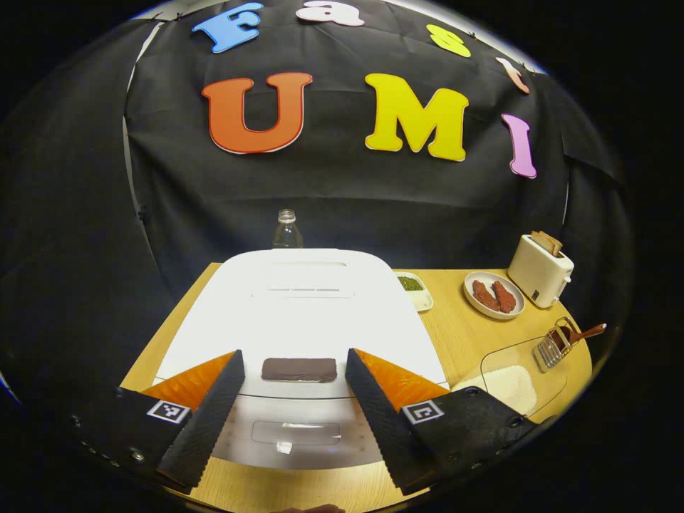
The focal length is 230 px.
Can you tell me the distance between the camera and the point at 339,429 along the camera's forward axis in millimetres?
108

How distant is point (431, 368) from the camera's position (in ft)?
0.504

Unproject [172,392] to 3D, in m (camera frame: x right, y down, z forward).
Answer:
(-0.079, 0.077, 0.068)

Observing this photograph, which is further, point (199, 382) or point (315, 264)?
point (315, 264)

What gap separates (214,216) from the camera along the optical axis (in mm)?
578

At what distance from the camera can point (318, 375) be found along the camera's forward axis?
5.77 inches

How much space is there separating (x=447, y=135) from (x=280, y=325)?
27.88 inches

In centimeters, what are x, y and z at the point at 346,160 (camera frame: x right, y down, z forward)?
(2.1, -29.2, 56.6)

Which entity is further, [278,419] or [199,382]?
[278,419]

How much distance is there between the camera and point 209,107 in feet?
1.357

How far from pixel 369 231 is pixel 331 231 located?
0.378 feet

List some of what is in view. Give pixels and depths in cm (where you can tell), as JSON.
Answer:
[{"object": "holder", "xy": [552, 349]}, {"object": "clear bottle", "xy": [286, 229]}, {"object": "wooden spoon", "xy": [576, 336]}, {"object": "dark lid button", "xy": [299, 368], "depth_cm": 15.1}, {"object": "white rice cooker", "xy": [306, 313], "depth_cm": 21.5}, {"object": "rice container", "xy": [508, 381]}]

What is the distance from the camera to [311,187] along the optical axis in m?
0.589

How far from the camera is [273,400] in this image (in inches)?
4.79

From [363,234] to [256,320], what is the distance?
0.529 meters

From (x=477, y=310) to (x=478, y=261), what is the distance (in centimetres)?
40.6

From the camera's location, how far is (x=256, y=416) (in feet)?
0.351

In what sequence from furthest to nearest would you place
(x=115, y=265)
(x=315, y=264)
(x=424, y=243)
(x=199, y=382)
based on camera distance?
(x=424, y=243) > (x=115, y=265) > (x=315, y=264) > (x=199, y=382)
